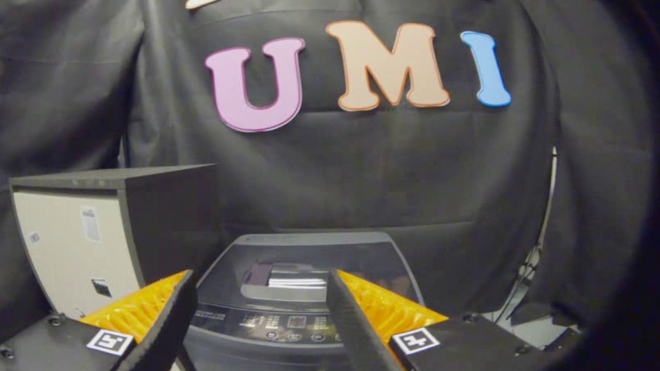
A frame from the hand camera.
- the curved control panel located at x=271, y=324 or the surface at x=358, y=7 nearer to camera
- The curved control panel located at x=271, y=324, I think.
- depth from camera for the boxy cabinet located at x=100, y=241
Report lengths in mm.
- Its depth is about 245 mm.
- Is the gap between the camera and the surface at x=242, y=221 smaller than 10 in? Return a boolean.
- False
